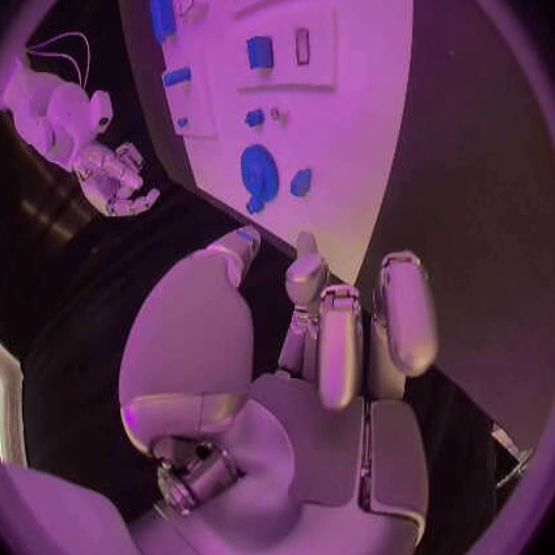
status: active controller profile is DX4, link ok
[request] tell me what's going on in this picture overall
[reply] a metallic robot hand with jointed fingers fills the lower part of the view, reaching toward a pale table with blue parts on it. another robot hand is off to the left, and the whole scene has a purple tint with a dark floor around it.
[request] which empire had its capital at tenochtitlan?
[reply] the aztec empire had its capital at tenochtitlan.
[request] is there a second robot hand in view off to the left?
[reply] yes, there is
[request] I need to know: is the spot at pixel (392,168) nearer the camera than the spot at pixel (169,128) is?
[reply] Yes.
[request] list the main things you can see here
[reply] two robot hands, a pale table, blue parts, pale boards, dark floor
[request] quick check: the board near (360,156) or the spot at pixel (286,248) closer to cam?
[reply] The board near (360,156).
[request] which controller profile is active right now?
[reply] the active controller profile is DX4.
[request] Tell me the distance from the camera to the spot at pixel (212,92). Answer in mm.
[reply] 174 millimetres.
